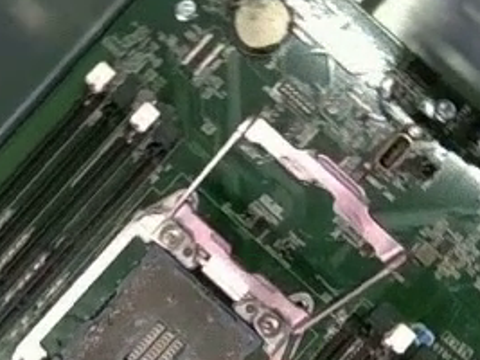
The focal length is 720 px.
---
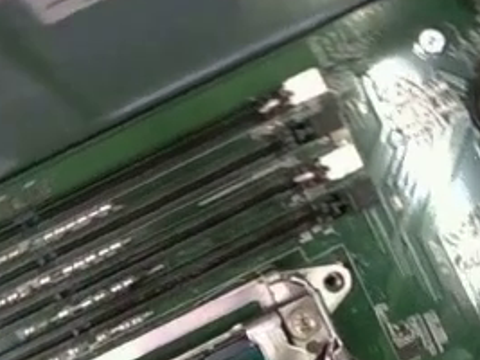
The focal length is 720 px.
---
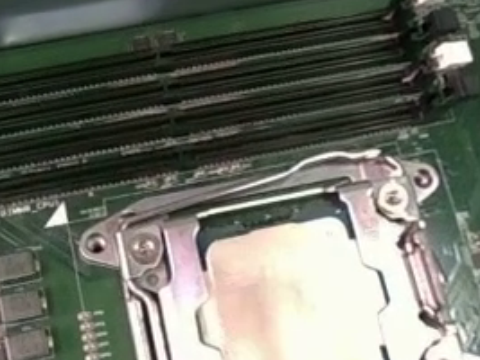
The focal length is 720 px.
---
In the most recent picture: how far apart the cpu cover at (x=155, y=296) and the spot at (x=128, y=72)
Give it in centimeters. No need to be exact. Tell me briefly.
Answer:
6 cm or so.
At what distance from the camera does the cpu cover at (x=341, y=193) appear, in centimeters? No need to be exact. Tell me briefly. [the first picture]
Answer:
About 26 cm from the camera.
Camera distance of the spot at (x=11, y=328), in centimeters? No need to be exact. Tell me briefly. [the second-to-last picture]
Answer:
The depth is 18 cm.
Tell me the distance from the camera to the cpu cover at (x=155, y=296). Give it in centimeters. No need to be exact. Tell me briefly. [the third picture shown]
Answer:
The depth is 19 cm.
